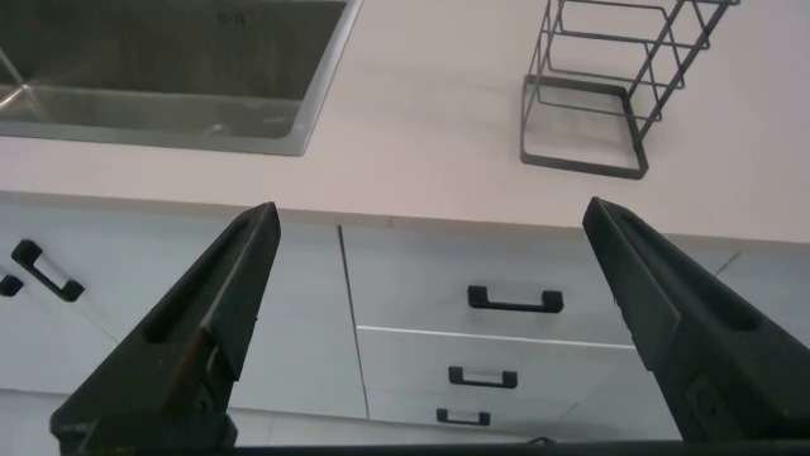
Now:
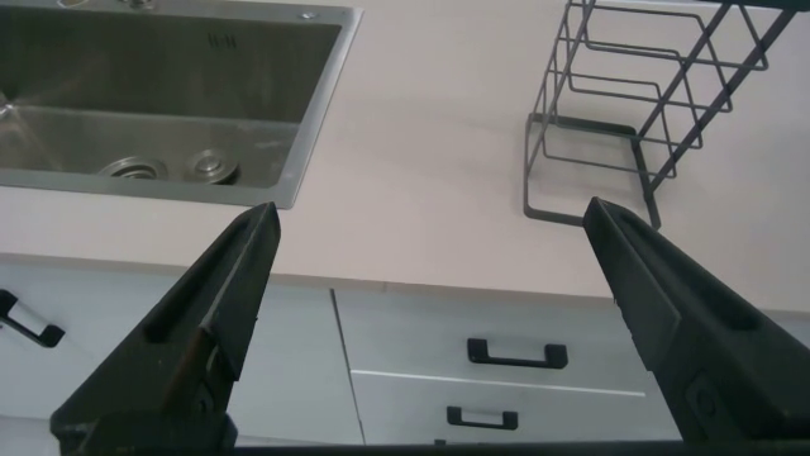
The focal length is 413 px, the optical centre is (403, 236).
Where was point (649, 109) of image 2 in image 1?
[638, 70]
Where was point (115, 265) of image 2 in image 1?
[138, 204]
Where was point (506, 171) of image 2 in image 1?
[503, 123]
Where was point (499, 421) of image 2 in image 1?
[499, 380]
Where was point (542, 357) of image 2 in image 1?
[539, 302]
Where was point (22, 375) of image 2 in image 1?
[39, 341]
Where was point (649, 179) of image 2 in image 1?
[637, 125]
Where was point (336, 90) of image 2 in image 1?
[340, 55]
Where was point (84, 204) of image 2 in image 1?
[107, 152]
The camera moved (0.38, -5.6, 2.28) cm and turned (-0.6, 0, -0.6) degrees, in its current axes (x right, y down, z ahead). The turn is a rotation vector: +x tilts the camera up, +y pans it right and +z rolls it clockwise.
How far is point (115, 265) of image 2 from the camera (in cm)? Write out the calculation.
Same point in image 1: (138, 204)
Lens distortion: small
Corrected for the turn = (138, 204) rotated by (0.6, 0, 0.6) degrees = (138, 197)
Parallax in y = 197 - 265 = -68 px
Pixels from centre = 197 - 236 = -39 px
Depth = (focal length · move down - pixels from centre · move ahead) / parallax = (413 · (-5.6) - (-39) · 2.28) / (-68) = (-2312.8 - (-88.92)) / (-68) = -2223.88 / (-68) = 32.7 cm
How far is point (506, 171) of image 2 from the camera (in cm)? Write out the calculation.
Same point in image 1: (503, 123)
Lens distortion: small
Corrected for the turn = (503, 123) rotated by (0.6, 0, 0.6) degrees = (504, 119)
Parallax in y = 119 - 171 = -52 px
Pixels from centre = 119 - 236 = -117 px
Depth = (focal length · move down - pixels from centre · move ahead) / parallax = (413 · (-5.6) - (-117) · 2.28) / (-52) = (-2312.8 - (-266.76)) / (-52) = -2046.04 / (-52) = 39.3 cm
